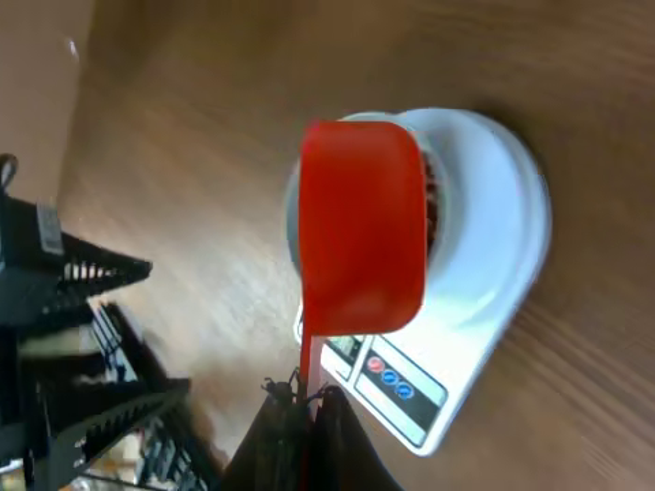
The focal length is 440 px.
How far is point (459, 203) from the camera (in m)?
0.263
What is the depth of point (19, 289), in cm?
19.0
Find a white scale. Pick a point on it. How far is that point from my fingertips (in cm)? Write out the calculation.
Where the fingertips would meet: pixel (314, 406), depth ≈ 9.5 cm
White scale: pixel (405, 370), depth ≈ 30.8 cm
Forward = object depth − fingertip depth = 30.8 − 9.5 = 21.3 cm
Right of the fingertips ≈ 6.3 cm
Down from the fingertips ≈ 5.3 cm
Straight-line distance = √(forward² + right² + down²) = √(21.3² + 6.3² + 5.3²) = 22.8 cm
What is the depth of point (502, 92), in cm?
28.9
